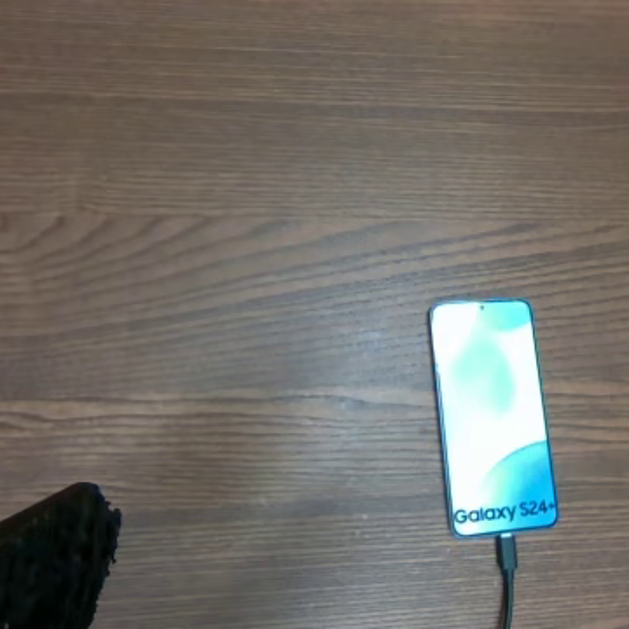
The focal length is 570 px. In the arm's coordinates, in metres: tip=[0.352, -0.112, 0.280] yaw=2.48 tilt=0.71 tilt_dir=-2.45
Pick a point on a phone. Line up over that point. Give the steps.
Phone: at (500, 486)
Where the gripper would land: (304, 465)
Offset right in the picture ~ 0.130 m
Offset up in the picture ~ -0.013 m
Picture right, in the arm's axes = (cos(yaw), sin(yaw)) = (cos(2.48), sin(2.48)) = (-0.789, 0.614)
Picture up, in the arm's axes = (-sin(yaw), cos(yaw)) = (-0.614, -0.789)
Move = offset right * picture right + offset up * picture up = 0.130 * (-0.789, 0.614) + (-0.013) * (-0.614, -0.789) = (-0.095, 0.090) m
New position = tip + move = (0.352, -0.112) + (-0.095, 0.090) = (0.257, -0.022) m
Distance to move = sqrt((-0.095)**2 + 0.090**2) = 0.131 m
Lined up to begin with (within 0.02 m)? 0.131 >= 0.02, so no
